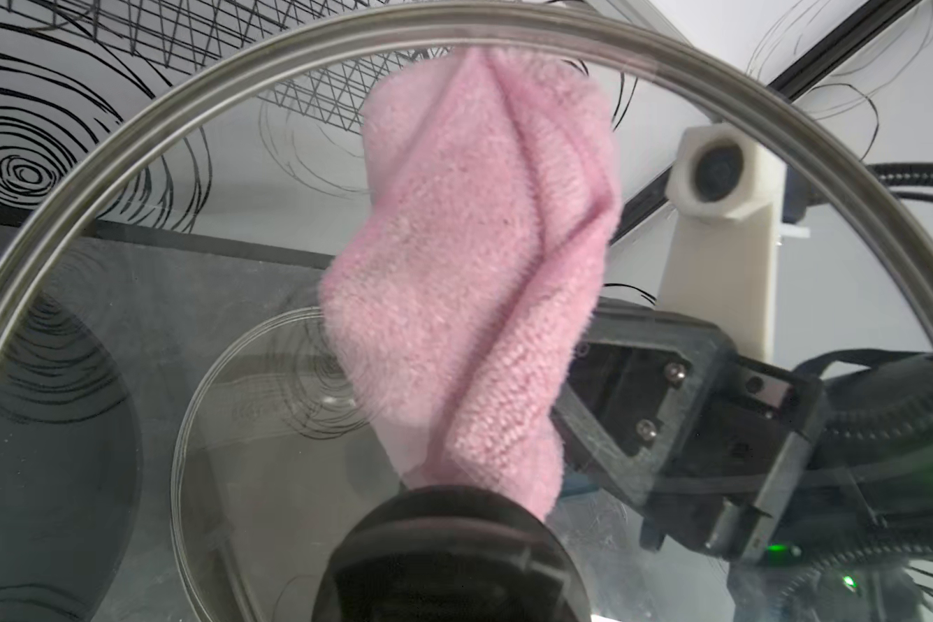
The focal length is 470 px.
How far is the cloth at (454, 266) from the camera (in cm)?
12.8
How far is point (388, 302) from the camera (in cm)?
12.5
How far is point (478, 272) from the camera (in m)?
0.124
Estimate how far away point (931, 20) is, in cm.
54.0
